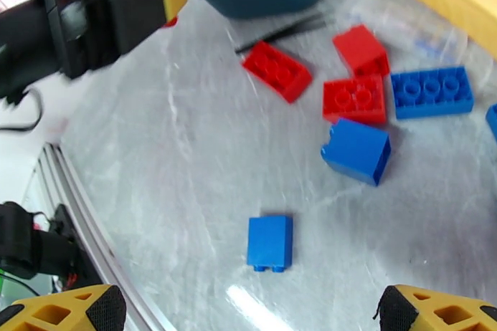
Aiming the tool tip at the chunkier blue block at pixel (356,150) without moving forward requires 6.9 centimetres to the right and 0.1 centimetres up.
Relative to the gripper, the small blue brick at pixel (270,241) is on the right.
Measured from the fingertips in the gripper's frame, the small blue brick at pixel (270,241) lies 1.3 centimetres to the right, 7.1 centimetres down and 10.9 centimetres forward.
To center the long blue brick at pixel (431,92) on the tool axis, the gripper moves 13.3 centimetres to the right and 4.0 centimetres up.
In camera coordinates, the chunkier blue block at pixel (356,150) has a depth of 19.2 centimetres.
